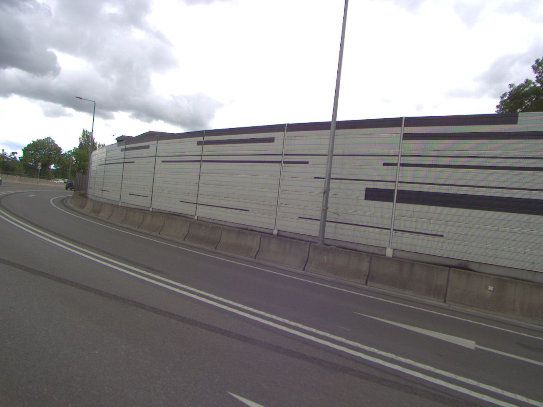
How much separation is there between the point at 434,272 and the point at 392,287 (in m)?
1.15

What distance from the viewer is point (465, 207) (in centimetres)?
923

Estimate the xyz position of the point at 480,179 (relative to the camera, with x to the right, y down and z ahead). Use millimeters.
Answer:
(5837, -650, 9088)

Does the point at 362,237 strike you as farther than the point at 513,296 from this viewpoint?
Yes

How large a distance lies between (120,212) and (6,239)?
10343 mm

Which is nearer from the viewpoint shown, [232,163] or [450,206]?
[450,206]

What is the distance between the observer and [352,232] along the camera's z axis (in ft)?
36.5

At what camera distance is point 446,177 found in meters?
9.55

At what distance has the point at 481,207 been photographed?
903 centimetres

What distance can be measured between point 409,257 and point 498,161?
3525 mm

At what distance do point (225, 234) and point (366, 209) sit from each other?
5336mm

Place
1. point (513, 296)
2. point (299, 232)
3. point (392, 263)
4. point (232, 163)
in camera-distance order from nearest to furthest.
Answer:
point (513, 296) → point (392, 263) → point (299, 232) → point (232, 163)

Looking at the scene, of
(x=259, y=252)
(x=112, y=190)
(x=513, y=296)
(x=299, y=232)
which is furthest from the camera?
(x=112, y=190)

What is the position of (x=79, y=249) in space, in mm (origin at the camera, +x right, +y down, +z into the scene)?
(-5033, 1157, 9065)

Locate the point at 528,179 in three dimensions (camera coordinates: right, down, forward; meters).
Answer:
(6.76, -0.61, 8.48)

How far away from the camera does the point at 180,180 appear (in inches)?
688

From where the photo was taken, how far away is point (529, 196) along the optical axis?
845 centimetres

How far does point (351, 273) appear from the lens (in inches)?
374

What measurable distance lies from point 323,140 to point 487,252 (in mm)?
6197

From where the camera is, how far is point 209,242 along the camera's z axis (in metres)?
13.2

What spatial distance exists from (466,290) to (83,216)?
19.7 meters

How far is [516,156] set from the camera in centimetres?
866

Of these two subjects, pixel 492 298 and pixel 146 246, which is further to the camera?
pixel 146 246
